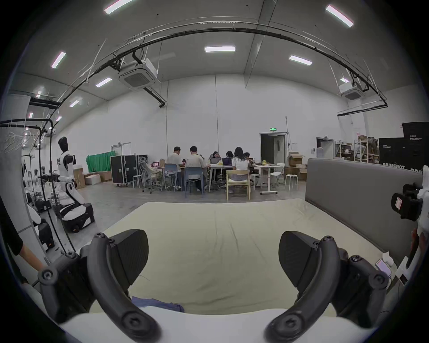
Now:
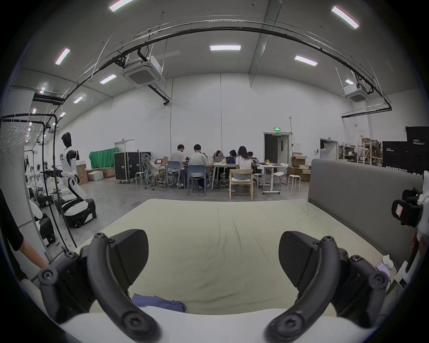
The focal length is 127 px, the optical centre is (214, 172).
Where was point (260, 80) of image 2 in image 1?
[255, 80]
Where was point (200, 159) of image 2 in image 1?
[196, 160]
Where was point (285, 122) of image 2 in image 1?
[281, 122]
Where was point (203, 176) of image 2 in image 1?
[200, 178]
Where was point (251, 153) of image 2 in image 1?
[247, 154]
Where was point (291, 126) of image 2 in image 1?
[287, 125]
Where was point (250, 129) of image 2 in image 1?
[246, 129]
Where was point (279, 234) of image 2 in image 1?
[278, 234]
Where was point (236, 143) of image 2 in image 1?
[232, 144]
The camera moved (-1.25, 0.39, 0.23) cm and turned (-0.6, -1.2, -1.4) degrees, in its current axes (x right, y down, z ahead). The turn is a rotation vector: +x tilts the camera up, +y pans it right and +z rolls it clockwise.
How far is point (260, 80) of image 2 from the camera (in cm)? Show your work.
Match in image 1: (255, 80)
Lens distortion: too large to triangulate
Depth by eye ≈ 534.6 cm
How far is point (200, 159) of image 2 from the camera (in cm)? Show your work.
Match in image 1: (196, 160)
Lens distortion: small
Without the rotation = (196, 160) rotated by (0.6, 1.2, 1.4) degrees = (199, 158)
Disparity in x = 199 - 200 = -1 px, too small to triangulate
Depth by eye ≈ 318.2 cm
